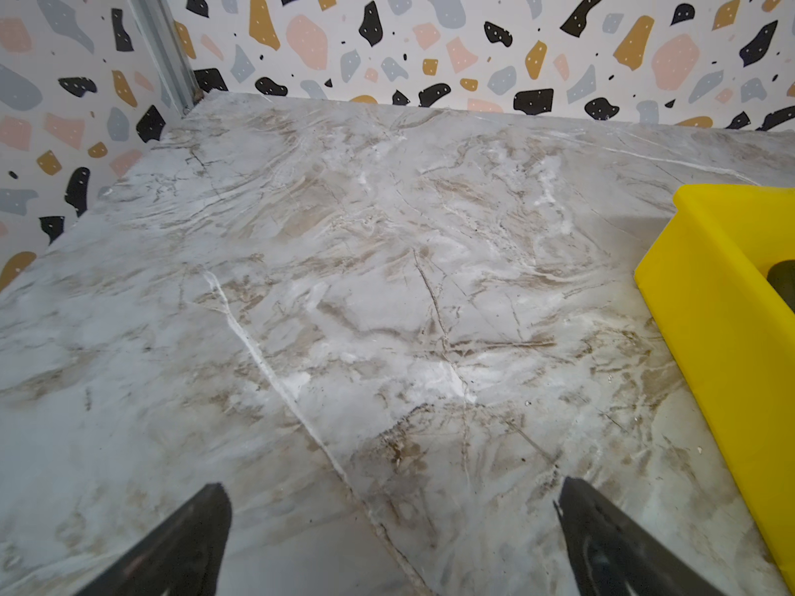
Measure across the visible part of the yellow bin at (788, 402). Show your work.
Real size ~ 20.8 cm
Edge pixels: (757, 187), (757, 523)
Size in pixels = 523 - 187 = 336 px
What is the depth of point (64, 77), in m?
0.361
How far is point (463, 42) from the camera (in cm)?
44.7
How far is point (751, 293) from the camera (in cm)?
18.0
